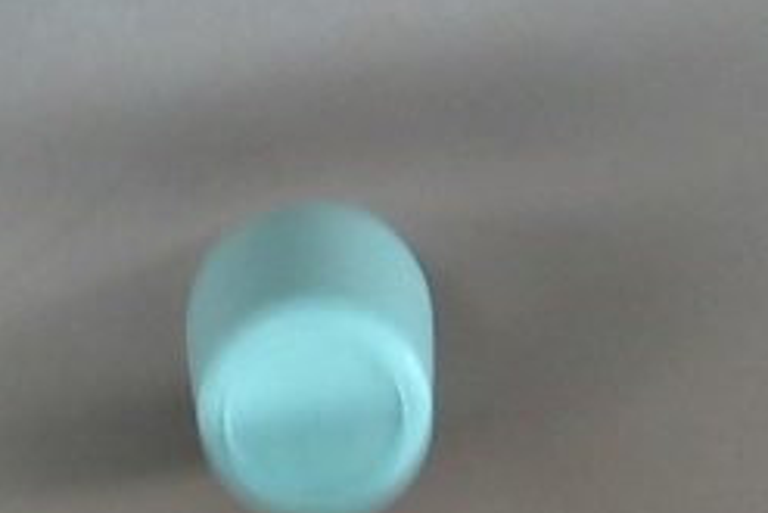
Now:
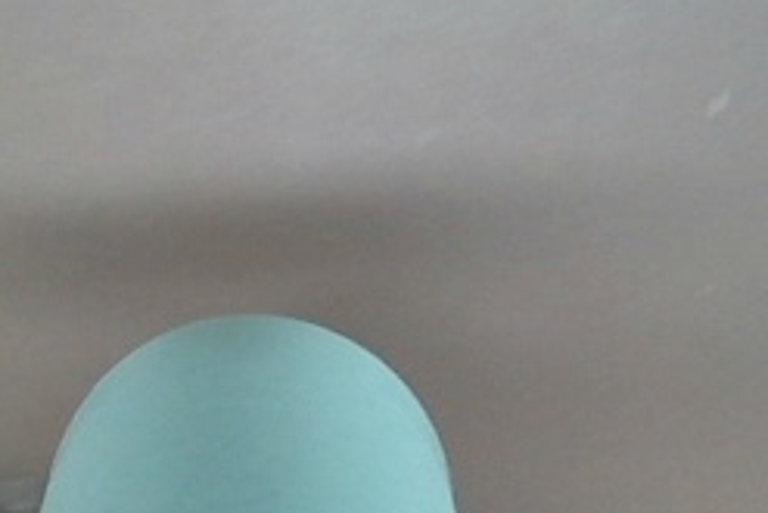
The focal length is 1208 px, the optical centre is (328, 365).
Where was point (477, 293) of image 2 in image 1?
out of view
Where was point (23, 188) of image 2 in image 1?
out of view
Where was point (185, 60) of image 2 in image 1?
out of view
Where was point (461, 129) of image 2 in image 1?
out of view
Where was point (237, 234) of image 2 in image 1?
out of view
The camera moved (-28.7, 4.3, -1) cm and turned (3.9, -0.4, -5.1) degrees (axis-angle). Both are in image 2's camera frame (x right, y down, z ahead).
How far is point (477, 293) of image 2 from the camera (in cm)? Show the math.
Same point in image 1: out of view, so can't triangulate
Estimated depth ≈ 37.2 cm
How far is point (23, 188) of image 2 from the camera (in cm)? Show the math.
Same point in image 1: out of view, so can't triangulate
Estimated depth ≈ 36.3 cm
